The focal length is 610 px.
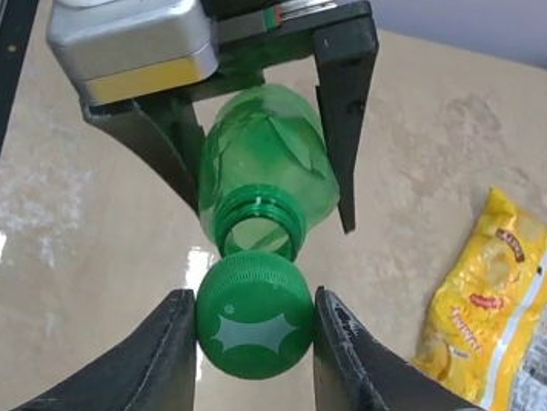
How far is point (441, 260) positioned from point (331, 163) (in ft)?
1.299

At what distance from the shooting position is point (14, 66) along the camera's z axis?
58.2 cm

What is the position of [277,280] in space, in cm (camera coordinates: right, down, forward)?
(0.1, 1.7, 13.4)

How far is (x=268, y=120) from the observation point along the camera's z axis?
0.249 metres

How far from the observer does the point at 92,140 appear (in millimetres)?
571

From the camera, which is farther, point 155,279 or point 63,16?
point 155,279

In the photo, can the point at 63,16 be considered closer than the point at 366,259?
Yes

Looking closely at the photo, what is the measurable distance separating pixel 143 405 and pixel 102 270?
461 millimetres

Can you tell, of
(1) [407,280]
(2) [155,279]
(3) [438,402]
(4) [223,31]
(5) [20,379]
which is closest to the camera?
(3) [438,402]

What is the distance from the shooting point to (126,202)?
55.3cm

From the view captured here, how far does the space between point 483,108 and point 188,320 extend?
0.685m

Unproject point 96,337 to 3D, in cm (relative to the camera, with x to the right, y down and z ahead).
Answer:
(-14.7, 11.0, 49.3)

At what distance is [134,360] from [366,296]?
0.503m

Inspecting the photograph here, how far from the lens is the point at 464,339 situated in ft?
1.879

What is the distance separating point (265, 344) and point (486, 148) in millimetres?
637

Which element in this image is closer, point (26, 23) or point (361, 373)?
point (361, 373)

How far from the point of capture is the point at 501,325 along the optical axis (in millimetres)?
588

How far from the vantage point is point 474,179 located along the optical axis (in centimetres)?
68.7

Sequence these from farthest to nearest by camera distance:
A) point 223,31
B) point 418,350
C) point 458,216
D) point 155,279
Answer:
1. point 458,216
2. point 418,350
3. point 155,279
4. point 223,31

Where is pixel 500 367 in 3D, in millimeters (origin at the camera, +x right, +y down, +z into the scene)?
(216, 154, 572)

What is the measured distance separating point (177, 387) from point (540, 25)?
82.3cm

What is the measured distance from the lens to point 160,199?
0.565 meters

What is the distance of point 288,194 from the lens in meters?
0.212
